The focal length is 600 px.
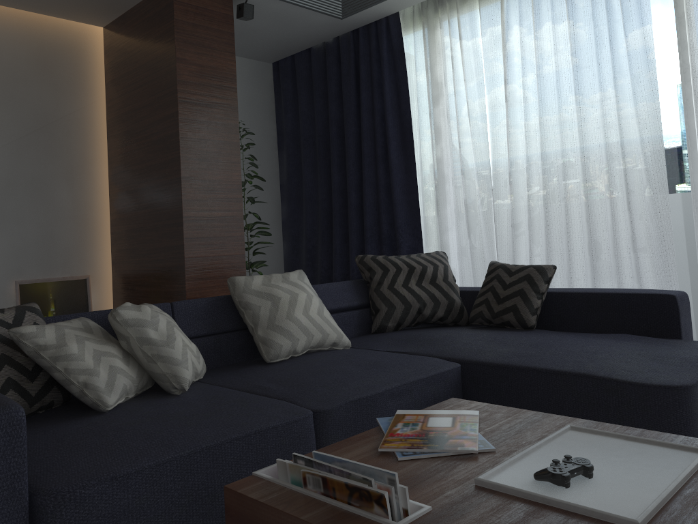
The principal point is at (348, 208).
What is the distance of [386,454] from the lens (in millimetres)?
1347

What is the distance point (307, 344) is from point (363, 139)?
2.45 m

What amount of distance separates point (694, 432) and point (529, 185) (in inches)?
84.8

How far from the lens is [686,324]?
2.77 metres

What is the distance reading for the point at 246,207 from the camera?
5.35 metres

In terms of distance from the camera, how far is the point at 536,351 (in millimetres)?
2505

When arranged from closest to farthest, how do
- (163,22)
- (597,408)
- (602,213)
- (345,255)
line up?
(597,408) → (602,213) → (163,22) → (345,255)

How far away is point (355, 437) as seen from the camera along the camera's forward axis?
4.85 ft

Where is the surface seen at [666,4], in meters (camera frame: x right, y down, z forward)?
(1.82, -1.17, 3.46)

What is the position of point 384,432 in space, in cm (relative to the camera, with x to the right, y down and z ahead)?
(9, 55, 148)

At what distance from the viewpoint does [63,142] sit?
14.4 ft

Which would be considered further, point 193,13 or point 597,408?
point 193,13

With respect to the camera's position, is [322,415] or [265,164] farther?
[265,164]

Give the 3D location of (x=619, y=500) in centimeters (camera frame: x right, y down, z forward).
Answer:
(47, 50, 104)

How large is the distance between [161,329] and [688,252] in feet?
9.35

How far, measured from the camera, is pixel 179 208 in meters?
3.76

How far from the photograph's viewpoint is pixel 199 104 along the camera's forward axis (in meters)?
3.89

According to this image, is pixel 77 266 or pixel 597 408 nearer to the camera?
pixel 597 408

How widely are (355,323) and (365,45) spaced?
2.51m

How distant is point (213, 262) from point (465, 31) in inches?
93.9

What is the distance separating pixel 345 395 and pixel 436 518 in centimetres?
106

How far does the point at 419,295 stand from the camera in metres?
3.35

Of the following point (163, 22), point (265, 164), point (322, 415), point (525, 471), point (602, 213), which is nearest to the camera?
point (525, 471)
